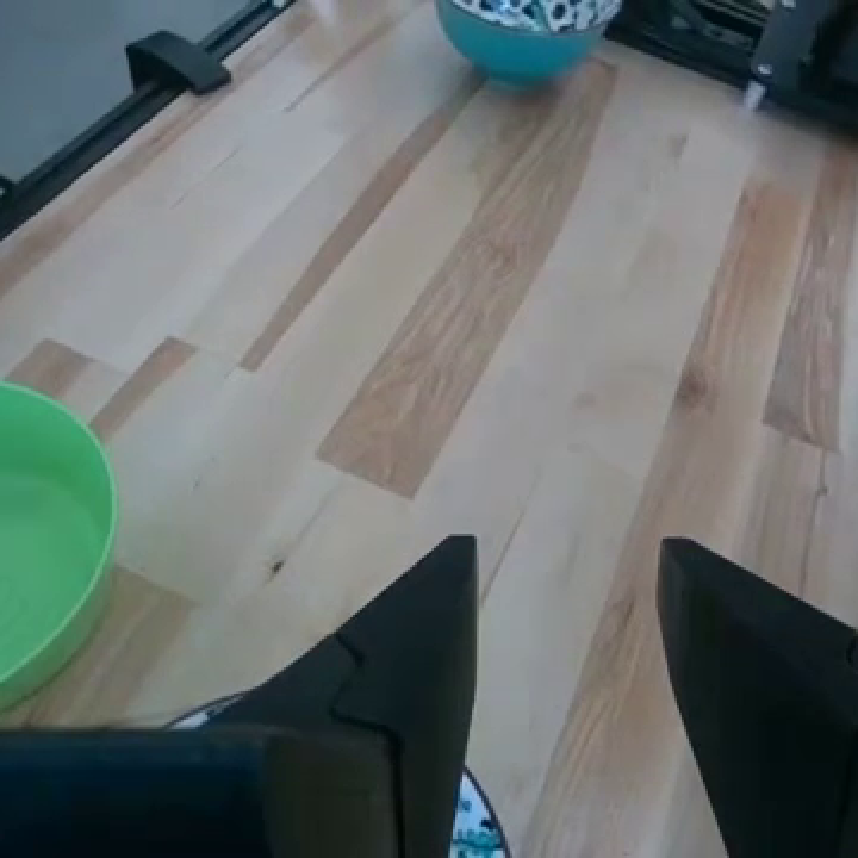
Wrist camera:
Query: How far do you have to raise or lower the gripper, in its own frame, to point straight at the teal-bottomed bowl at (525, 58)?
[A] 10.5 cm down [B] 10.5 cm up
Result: B
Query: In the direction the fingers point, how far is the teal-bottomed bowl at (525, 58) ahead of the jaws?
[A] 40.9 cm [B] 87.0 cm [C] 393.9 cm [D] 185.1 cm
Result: A
